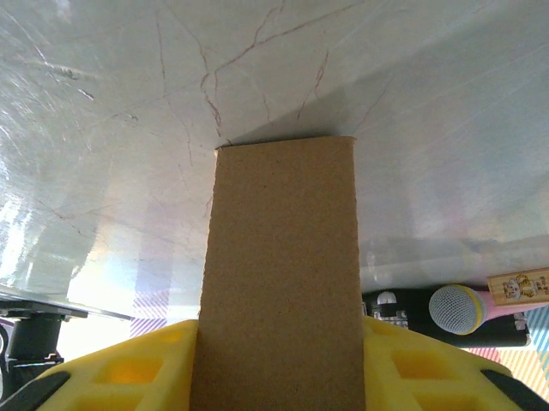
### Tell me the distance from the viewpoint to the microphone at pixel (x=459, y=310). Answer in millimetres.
343 millimetres

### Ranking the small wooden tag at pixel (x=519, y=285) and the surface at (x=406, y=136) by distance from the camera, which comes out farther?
the small wooden tag at pixel (x=519, y=285)

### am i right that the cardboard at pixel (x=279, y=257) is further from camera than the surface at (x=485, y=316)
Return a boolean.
false

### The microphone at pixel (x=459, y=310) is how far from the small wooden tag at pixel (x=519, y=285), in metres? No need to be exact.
0.06 metres

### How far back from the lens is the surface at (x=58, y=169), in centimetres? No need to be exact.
12 centimetres

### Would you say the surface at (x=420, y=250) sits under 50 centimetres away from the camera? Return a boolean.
true

